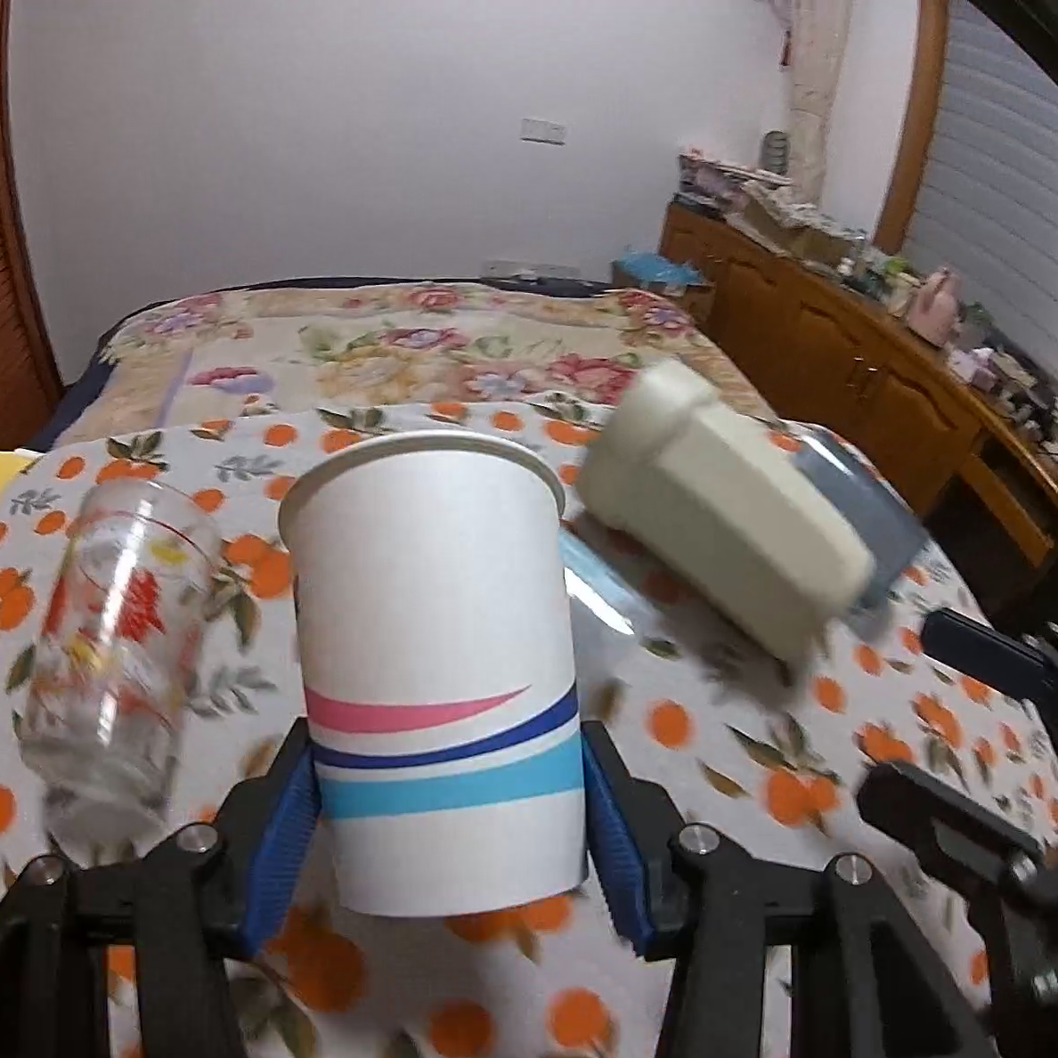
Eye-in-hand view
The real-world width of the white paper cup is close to 5.1cm.
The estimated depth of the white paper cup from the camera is 8.9cm.
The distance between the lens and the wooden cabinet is 109.6cm.
